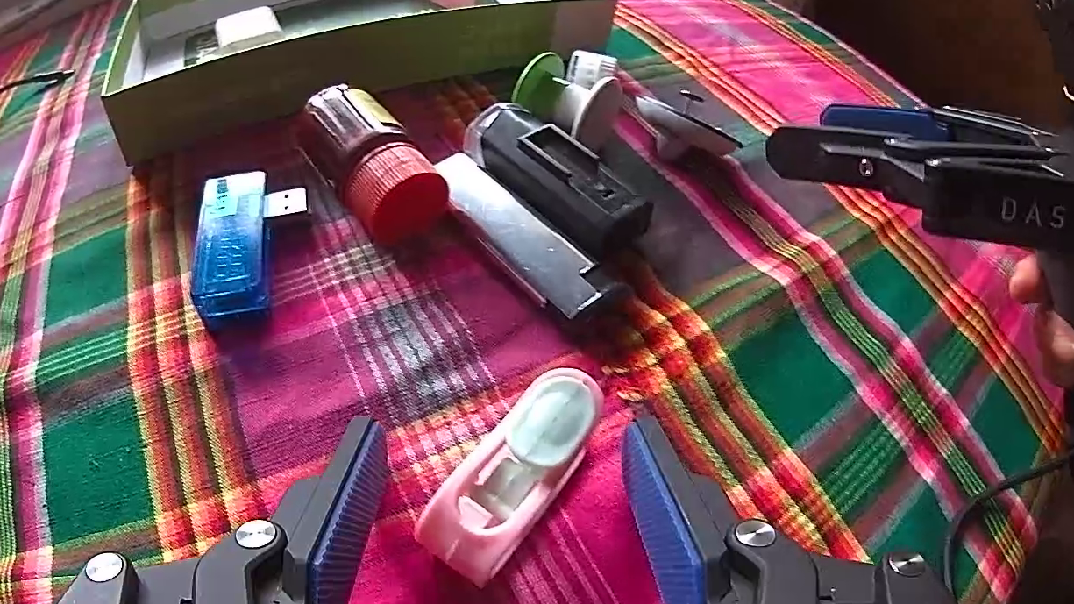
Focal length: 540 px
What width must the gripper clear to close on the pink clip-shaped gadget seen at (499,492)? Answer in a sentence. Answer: From the image, the width of the pink clip-shaped gadget seen at (499,492) is estimated at 1.9 cm.
